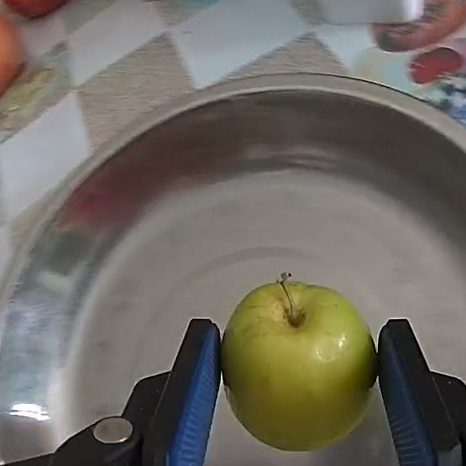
Horizontal position check: is the steel bowl at <213, 163> right or left of the green apple in the image?

Left

Is the steel bowl at <213, 163> down or up from the green apple as it appears in the image?

Up

So the gripper opens to 0.02 m. Is the green apple narrow enough for it? True or false?

False

In this wrist-camera image, is the green apple farther from the camera than the steel bowl at <213, 163> or closer to it?

Closer

